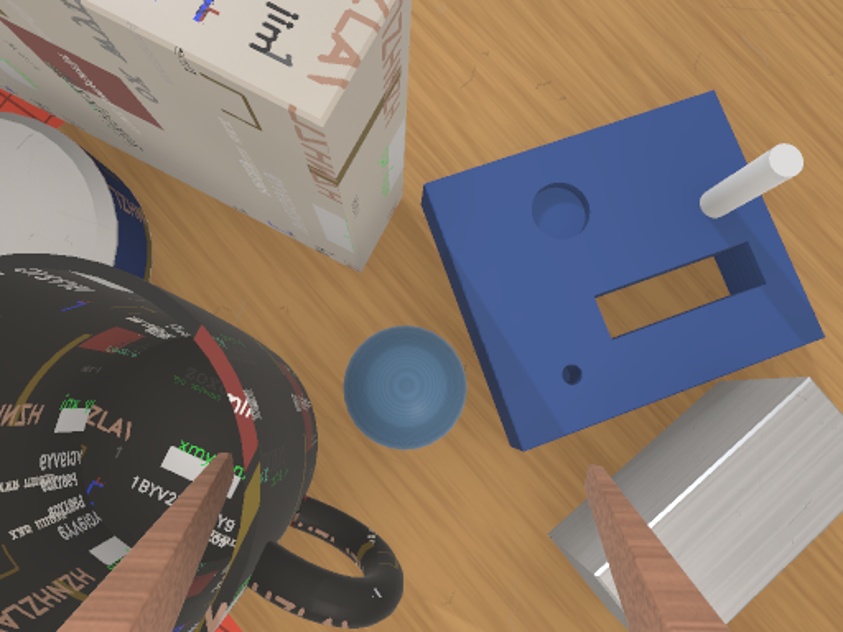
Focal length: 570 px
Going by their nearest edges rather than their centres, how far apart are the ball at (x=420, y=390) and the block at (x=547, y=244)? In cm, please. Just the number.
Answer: 0.9
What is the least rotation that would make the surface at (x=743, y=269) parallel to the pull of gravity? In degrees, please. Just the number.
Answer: 0
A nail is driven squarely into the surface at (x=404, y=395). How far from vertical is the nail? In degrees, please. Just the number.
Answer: 9
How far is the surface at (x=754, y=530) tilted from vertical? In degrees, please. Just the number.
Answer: 90
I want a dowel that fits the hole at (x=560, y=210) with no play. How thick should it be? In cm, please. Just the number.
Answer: 2.0
